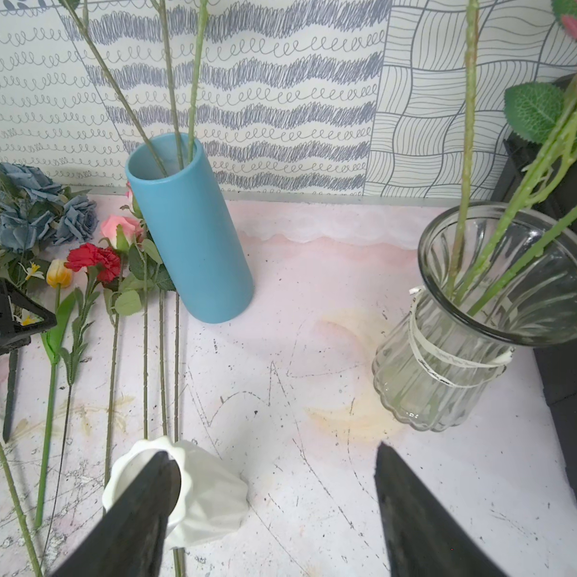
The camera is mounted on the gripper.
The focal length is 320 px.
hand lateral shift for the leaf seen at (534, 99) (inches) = 6.4 to the right
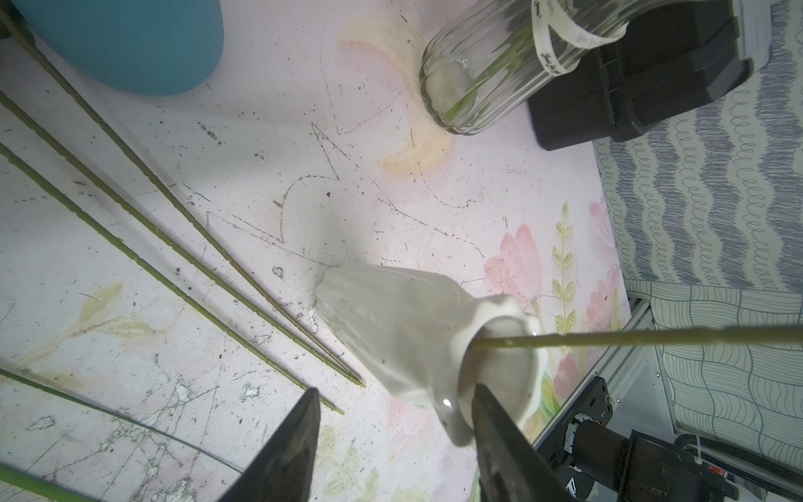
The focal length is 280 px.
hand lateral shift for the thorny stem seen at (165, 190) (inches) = 6.2 to the left
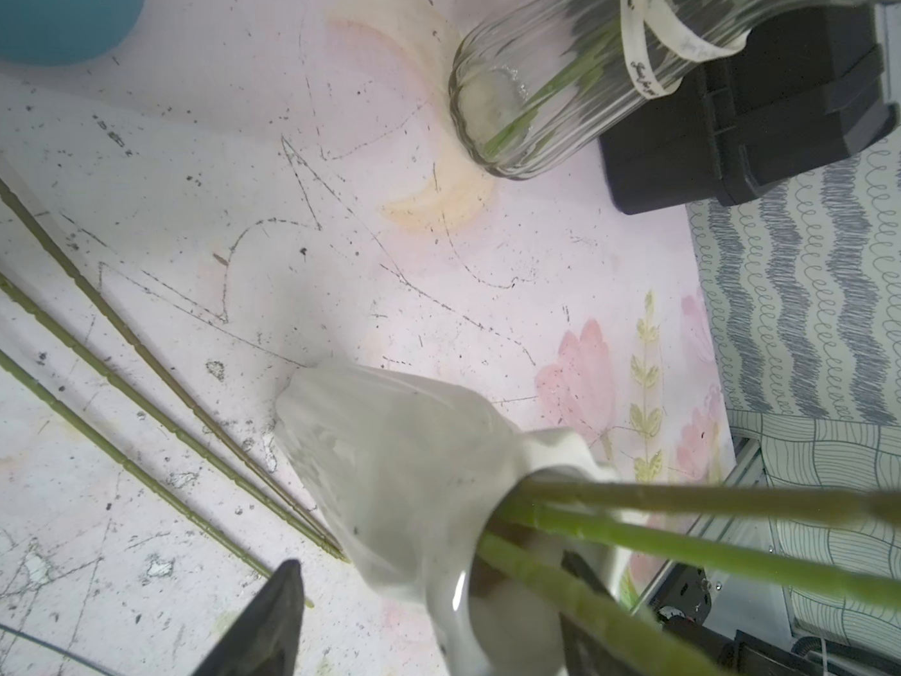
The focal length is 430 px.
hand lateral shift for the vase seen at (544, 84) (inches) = 2.6 to the right
